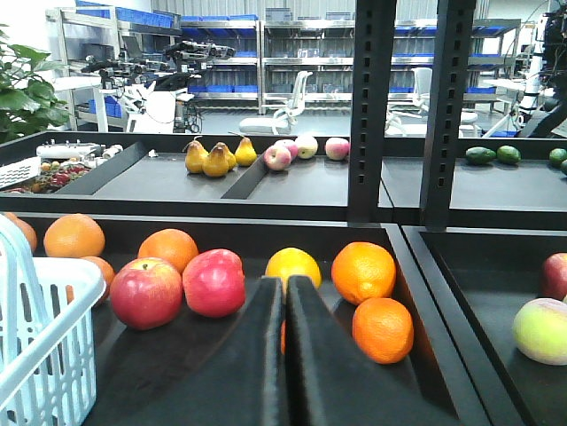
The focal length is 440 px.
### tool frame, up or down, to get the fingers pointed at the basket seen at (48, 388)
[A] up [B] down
B

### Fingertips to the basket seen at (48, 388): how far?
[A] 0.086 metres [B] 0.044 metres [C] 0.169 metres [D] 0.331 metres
D

